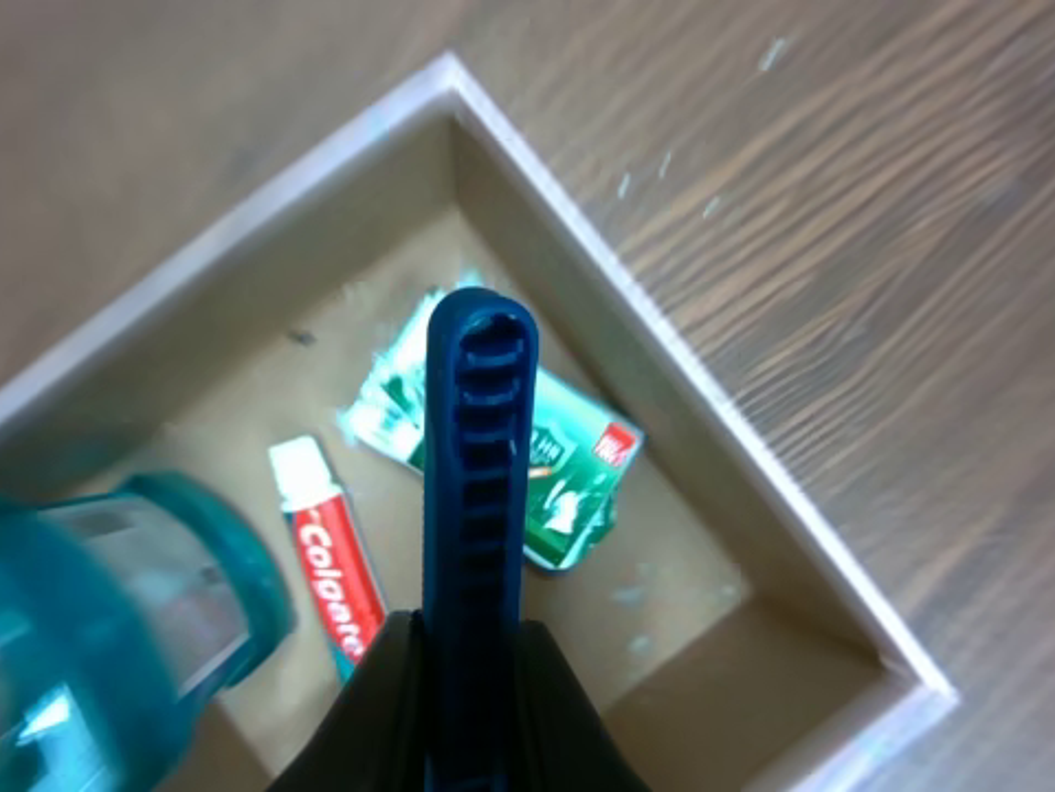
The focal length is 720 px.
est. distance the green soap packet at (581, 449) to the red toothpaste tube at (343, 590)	9.3 cm.
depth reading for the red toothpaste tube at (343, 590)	24.3 cm.
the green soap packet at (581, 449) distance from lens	23.3 cm.
